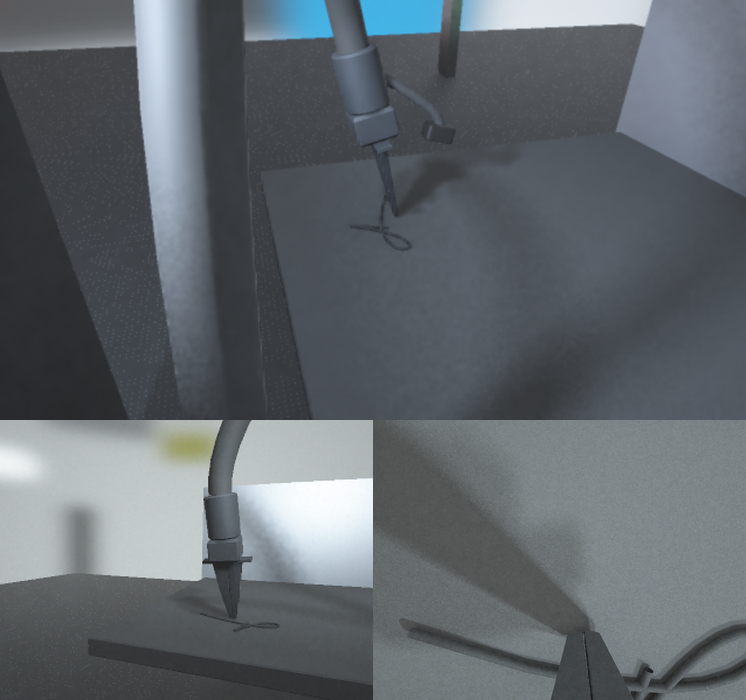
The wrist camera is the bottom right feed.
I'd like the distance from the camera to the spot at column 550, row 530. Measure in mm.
107 mm.
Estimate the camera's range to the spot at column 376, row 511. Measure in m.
0.100 m.
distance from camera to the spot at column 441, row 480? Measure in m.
0.099 m.
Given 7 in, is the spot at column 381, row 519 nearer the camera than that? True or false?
True.
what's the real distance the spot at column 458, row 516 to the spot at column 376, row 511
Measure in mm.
30 mm.
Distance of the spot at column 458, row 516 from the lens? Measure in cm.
10.3 cm.
